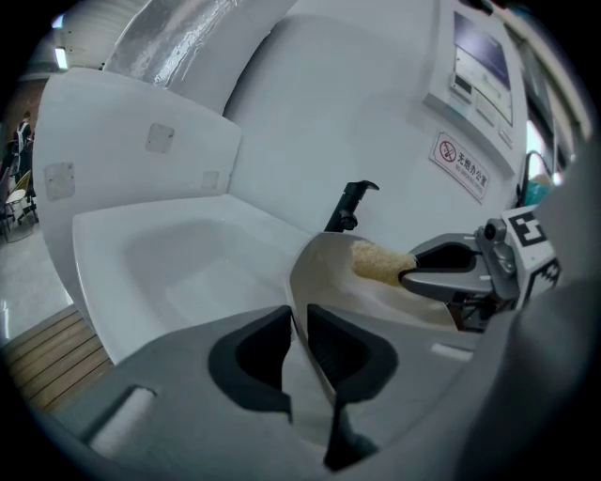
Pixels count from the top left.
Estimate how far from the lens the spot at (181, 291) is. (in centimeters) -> It's about 21.1 centimeters away.
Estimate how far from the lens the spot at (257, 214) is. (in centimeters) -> It's about 38.3 centimeters away.
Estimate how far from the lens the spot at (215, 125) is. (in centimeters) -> It's about 28.7 centimeters away.
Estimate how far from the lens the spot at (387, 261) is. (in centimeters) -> It's about 15.0 centimeters away.
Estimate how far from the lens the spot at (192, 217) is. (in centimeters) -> It's about 25.2 centimeters away.
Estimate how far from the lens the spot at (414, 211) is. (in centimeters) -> It's about 33.5 centimeters away.
